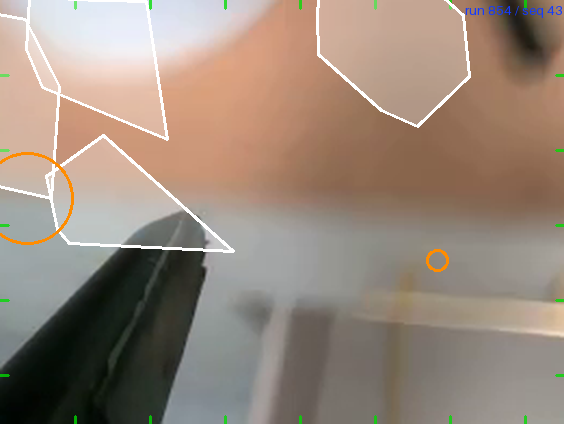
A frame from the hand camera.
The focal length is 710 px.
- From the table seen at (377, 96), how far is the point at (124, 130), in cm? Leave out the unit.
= 12.1
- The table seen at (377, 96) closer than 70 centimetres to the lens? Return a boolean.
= True
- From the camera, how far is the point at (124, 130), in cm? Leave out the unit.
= 35.7
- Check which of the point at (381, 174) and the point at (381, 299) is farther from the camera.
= point at (381, 299)
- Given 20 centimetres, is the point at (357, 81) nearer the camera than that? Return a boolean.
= False
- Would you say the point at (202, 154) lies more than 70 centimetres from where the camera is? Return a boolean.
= False
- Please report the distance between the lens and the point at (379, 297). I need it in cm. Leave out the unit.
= 46.1
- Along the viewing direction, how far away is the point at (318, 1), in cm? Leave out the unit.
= 36.3
